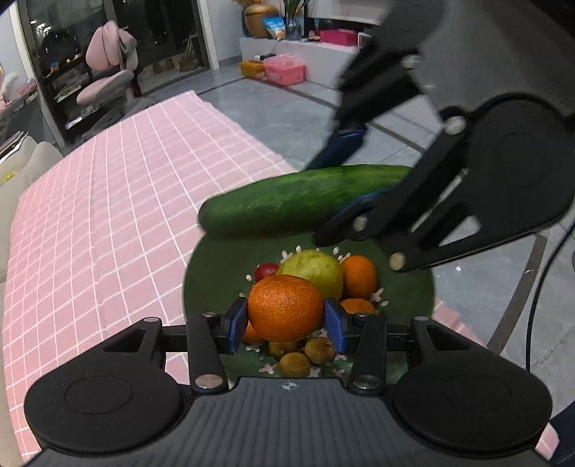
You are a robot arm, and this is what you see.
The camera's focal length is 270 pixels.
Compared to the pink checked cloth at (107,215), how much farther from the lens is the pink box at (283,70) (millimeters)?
Roughly 1251 mm.
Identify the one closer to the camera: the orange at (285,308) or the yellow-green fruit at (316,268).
That would be the orange.
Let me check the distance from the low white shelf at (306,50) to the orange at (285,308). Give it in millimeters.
About 2029 mm.
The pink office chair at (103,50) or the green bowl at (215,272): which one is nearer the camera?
Going with the green bowl.
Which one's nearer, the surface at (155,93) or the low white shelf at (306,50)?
The closer one is the low white shelf at (306,50).
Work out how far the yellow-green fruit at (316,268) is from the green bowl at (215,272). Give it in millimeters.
They're about 92 mm apart.
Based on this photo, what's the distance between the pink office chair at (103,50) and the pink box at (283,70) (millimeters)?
The distance is about 1419 mm.
